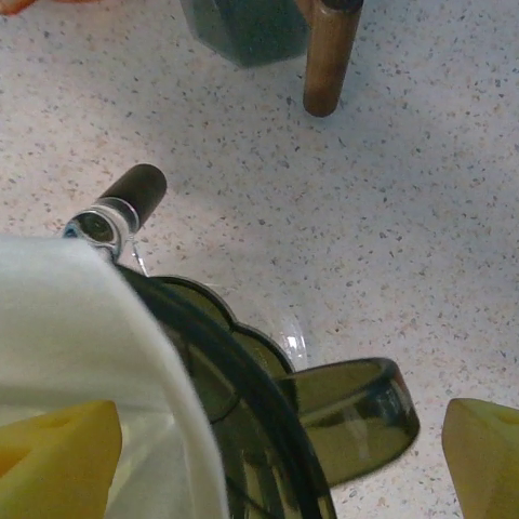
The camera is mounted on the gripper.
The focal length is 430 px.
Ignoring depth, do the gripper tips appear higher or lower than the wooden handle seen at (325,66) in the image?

In the image, the gripper tips appear lower than the wooden handle seen at (325,66).

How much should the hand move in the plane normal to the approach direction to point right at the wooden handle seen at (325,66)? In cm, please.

The gripper should go 2.1 cm right and 6.8 cm up.

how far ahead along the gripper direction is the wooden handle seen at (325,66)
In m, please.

Approx. 0.141 m.

